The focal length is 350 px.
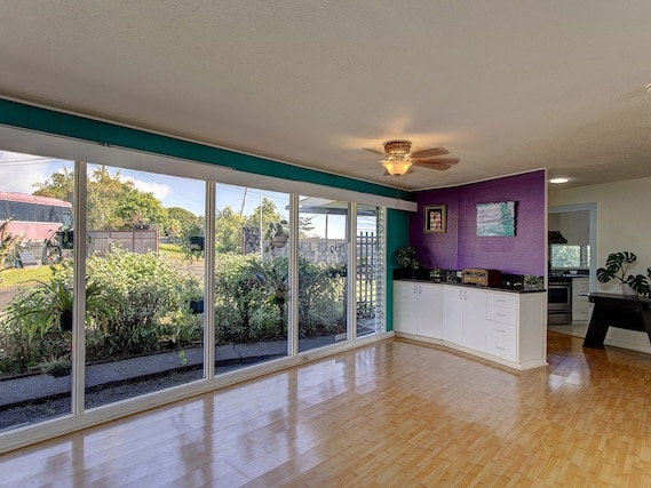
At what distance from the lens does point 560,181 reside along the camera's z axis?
16.1 feet

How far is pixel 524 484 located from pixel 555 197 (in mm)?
4975

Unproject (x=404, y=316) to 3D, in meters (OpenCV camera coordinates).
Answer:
(1.25, 1.13, 5.54)

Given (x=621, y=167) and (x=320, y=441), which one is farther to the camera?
(x=621, y=167)

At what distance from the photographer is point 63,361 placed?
285 cm

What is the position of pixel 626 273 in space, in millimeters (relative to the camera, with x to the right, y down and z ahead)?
(4271, 421, 4871)

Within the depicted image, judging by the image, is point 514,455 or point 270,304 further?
point 270,304

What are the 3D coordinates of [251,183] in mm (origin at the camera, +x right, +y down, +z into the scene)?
(-783, -644, 3798)

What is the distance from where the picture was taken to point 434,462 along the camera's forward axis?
7.66 ft

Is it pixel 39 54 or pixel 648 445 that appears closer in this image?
pixel 39 54

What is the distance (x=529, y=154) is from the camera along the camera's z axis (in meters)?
3.60

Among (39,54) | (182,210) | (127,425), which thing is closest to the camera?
(39,54)

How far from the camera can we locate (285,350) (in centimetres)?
432

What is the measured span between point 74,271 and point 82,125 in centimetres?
113

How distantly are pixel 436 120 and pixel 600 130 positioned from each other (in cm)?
140

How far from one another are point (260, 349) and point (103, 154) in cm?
250

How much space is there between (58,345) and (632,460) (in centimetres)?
422

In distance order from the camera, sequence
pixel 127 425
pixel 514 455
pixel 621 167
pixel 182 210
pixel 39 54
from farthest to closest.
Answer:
1. pixel 621 167
2. pixel 182 210
3. pixel 127 425
4. pixel 514 455
5. pixel 39 54

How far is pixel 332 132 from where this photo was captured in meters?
2.99

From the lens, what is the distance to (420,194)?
5.87m

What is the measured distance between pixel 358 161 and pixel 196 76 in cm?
228

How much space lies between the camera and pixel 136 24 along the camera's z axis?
158 cm

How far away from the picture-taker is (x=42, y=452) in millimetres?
2530
